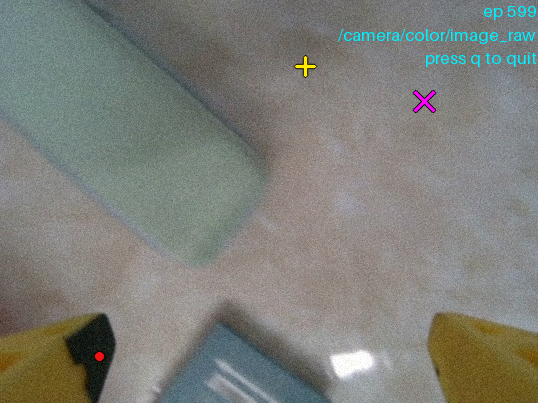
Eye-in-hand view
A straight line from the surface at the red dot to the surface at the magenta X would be 20.9 centimetres long.
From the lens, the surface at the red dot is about 8.7 centimetres away.
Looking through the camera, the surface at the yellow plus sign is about 20.0 centimetres away.
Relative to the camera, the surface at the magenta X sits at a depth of 20.2 centimetres.
